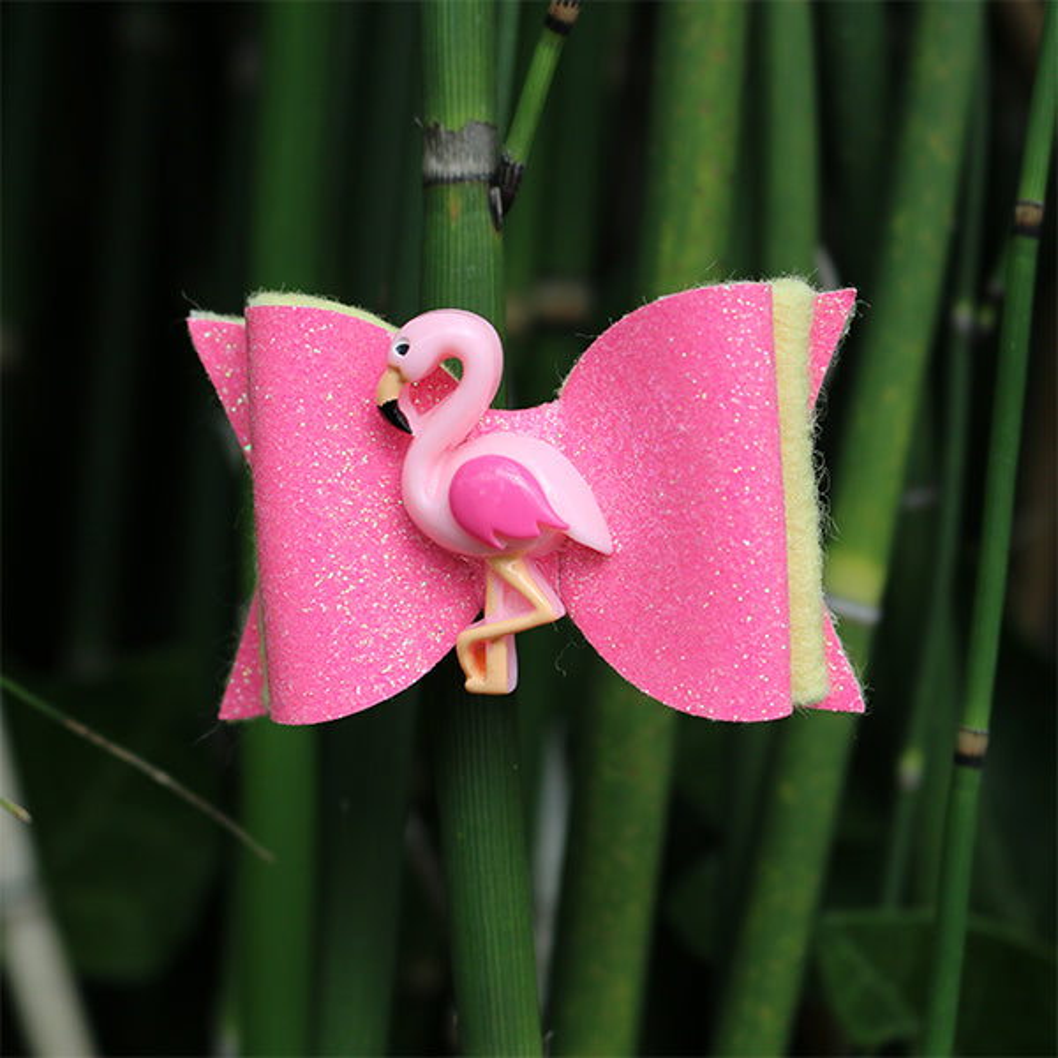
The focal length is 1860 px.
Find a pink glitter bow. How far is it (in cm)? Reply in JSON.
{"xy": [623, 443], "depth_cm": 23.4}
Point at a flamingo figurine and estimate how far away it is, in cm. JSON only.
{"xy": [485, 489], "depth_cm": 22.5}
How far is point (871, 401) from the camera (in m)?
0.295
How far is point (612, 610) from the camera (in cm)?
23.7
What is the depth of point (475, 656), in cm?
23.7
